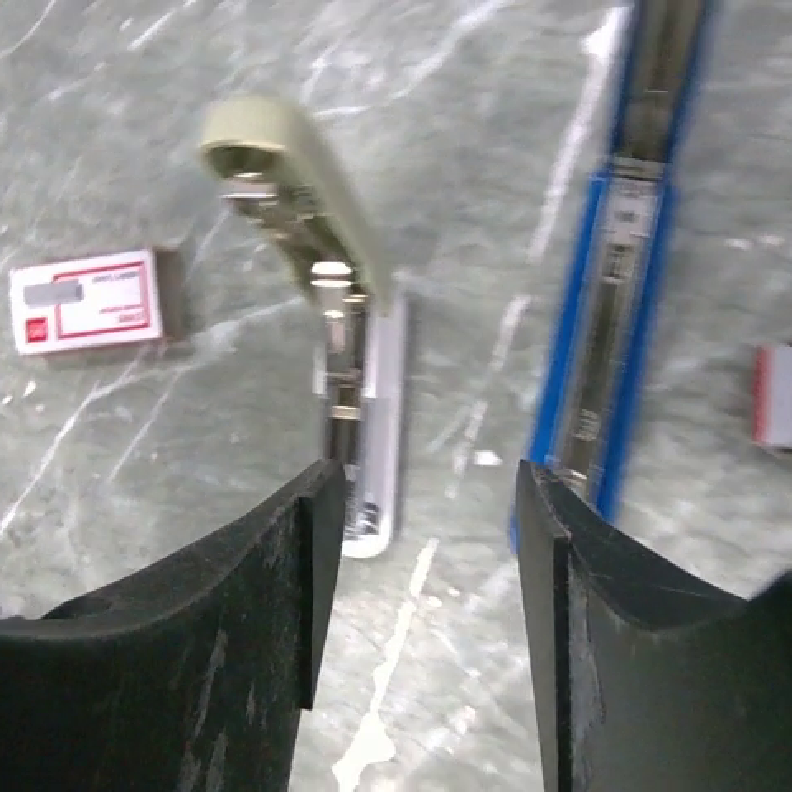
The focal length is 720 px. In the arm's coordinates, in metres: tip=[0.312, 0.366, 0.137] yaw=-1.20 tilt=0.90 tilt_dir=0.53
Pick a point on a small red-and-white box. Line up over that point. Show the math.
Small red-and-white box: pixel (86, 301)
Spot straight below the gripper: (510, 447)
Gap right in the picture ≈ -0.172 m
Gap up in the picture ≈ 0.058 m
Picture right, in the arm's axes = (cos(yaw), sin(yaw)) = (cos(-1.20), sin(-1.20)) = (0.362, -0.932)
Picture up, in the arm's axes = (-sin(yaw), cos(yaw)) = (0.932, 0.362)
Move = gap right × picture right + gap up × picture up = -0.172 × (0.362, -0.932) + 0.058 × (0.932, 0.362) = (-0.008, 0.181) m
Goal = tip + move = (0.312, 0.366) + (-0.008, 0.181) = (0.304, 0.547) m
Distance to move = √((-0.008)² + 0.181²) = 0.181 m
Lined up already (within 0.02 m)? 0.181 ≥ 0.02, so no
